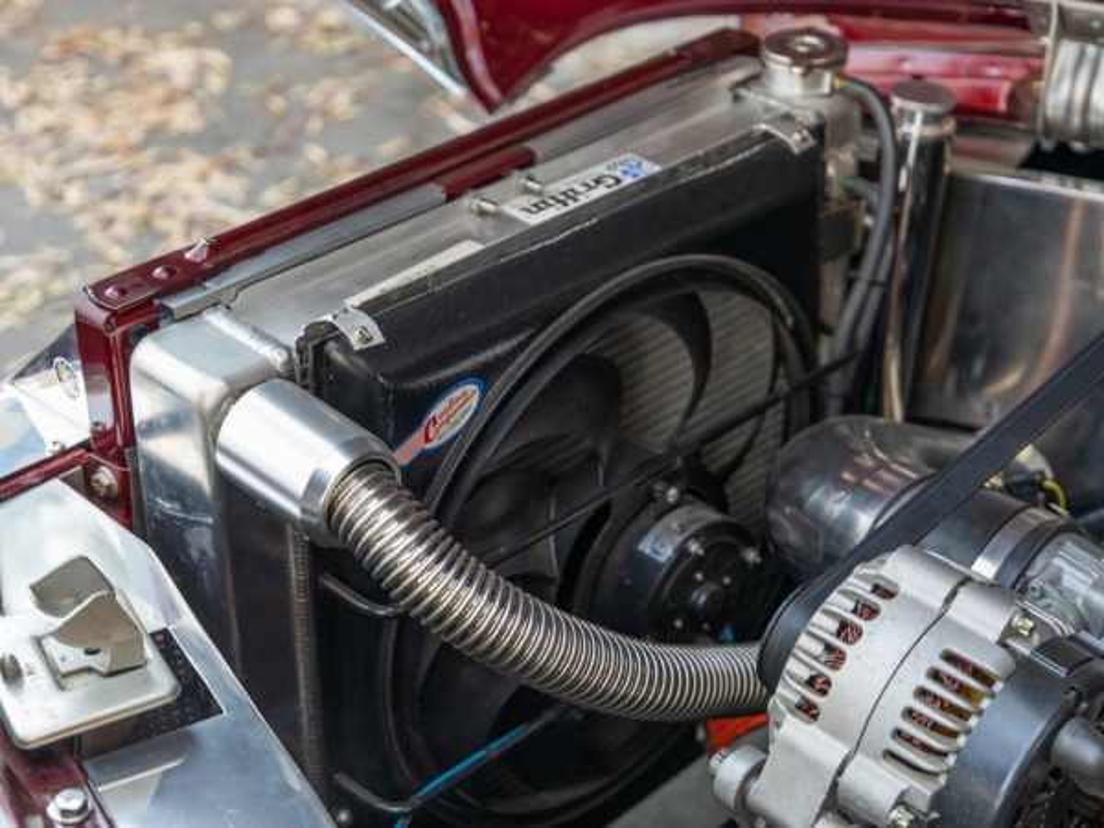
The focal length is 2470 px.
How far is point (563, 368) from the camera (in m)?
1.65
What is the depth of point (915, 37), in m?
2.01
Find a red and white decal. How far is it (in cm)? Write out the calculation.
Location: (442, 420)
Opposite edges: (400, 462), (481, 383)
Span in the image = sqrt((481 - 400)**2 + (462 - 383)**2) = 113 px
True span ~ 7.2 cm
Depth = focal length * true span / span in the image = 2470 * 7.2 / 113 = 157.4 cm
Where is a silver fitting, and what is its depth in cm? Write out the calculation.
Location: (293, 453)
Opposite edges: (227, 414), (398, 475)
Span in the image = sqrt((398 - 227)**2 + (475 - 414)**2) = 182 px
True span ~ 10.6 cm
Depth = focal length * true span / span in the image = 2470 * 10.6 / 182 = 143.9 cm
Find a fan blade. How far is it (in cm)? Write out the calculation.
Location: (690, 339)
Opposite edges: (679, 295), (685, 424)
Span in the image = sqrt((685 - 679)**2 + (424 - 295)**2) = 129 px
True span ~ 9.0 cm
Depth = focal length * true span / span in the image = 2470 * 9.0 / 129 = 172.3 cm
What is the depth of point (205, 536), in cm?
153.3
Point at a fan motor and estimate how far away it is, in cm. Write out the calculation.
Location: (679, 575)
Opposite edges: (593, 586), (773, 567)
Span in the image = sqrt((773 - 593)**2 + (586 - 567)**2) = 181 px
True span ~ 12.6 cm
Depth = focal length * true span / span in the image = 2470 * 12.6 / 181 = 171.9 cm
